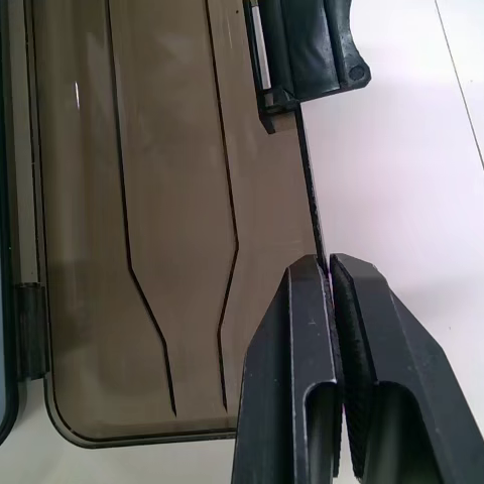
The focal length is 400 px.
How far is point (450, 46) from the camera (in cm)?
24.0
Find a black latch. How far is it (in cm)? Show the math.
Location: (29, 294)
Edge pixels: (30, 283), (33, 379)
Apparent size = √((33 - 30)² + (379 - 283)²) = 96 px
Real size ≈ 3.2 cm
Depth = focal length · real size / apparent size = 400 · 3.2 / 96 = 13.3 cm
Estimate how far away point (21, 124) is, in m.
0.149
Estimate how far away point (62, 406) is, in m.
0.132
